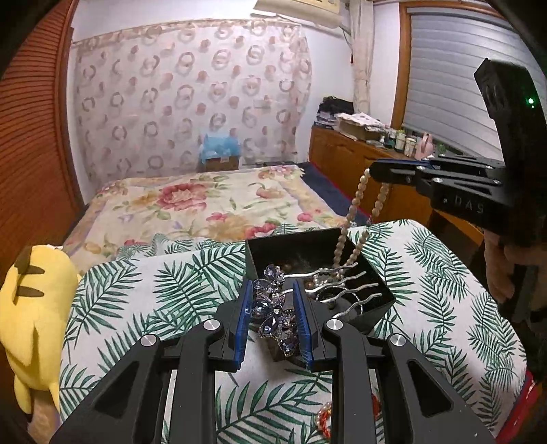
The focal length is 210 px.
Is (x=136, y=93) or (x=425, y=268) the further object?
(x=136, y=93)

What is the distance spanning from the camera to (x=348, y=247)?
0.253 m

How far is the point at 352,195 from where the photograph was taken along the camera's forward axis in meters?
1.715

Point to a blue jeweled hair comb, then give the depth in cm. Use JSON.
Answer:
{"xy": [273, 311], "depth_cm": 11.3}

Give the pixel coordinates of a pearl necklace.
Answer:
[352,209]

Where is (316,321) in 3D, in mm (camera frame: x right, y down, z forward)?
(19, 38, 84)

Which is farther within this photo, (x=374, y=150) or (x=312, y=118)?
(x=312, y=118)

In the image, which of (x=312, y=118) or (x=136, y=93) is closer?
(x=136, y=93)

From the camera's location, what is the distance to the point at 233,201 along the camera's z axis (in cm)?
101.3

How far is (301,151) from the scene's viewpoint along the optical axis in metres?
2.172

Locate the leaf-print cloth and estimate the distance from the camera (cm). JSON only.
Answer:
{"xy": [164, 290], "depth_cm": 23.1}

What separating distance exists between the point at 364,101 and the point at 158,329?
2.264 metres

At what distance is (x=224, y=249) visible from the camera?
299 mm

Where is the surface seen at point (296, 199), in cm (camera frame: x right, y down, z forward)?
(11.5, -16.4, 105.1)

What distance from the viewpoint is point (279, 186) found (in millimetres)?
1181

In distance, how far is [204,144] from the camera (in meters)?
1.776

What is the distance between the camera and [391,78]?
134.4 cm

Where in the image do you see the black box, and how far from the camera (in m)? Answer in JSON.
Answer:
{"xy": [309, 243], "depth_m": 0.264}

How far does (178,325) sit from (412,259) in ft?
1.221

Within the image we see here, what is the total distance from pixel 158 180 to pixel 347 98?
2.089m

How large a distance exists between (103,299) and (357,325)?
1.004 feet
